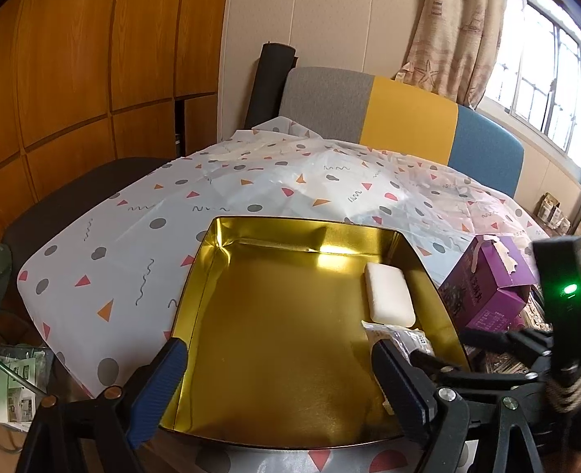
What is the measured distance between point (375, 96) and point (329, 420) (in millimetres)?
1096

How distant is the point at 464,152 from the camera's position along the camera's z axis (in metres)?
0.837

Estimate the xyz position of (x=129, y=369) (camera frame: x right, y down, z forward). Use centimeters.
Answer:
(-16.3, 12.9, 19.1)

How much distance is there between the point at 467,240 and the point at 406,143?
55.2 centimetres

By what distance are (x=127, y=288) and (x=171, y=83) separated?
112.6 centimetres

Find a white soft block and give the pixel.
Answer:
[389,295]

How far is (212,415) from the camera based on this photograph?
17.3 centimetres

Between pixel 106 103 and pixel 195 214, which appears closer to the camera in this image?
pixel 195 214

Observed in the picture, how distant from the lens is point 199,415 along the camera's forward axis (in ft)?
0.560

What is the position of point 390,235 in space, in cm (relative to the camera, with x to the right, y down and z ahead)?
(15.3, -0.5, 36.7)

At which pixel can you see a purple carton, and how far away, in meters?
(491, 282), 0.202 meters

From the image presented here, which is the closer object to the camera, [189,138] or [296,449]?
[296,449]

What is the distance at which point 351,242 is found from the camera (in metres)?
0.374

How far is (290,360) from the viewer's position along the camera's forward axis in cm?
23.1

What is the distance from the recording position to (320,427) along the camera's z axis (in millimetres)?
174

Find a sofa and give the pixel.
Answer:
[404, 117]

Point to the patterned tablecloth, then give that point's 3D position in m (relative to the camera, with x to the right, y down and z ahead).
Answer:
(124,245), at (-0.269, 0.006, 0.350)

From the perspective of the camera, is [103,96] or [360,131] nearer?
[103,96]

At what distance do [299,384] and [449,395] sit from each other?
180mm

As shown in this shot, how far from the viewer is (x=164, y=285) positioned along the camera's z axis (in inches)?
11.55

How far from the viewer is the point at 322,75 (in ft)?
3.138

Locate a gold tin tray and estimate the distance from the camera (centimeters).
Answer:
(281, 352), 23.7 centimeters

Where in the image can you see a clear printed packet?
(398, 337)
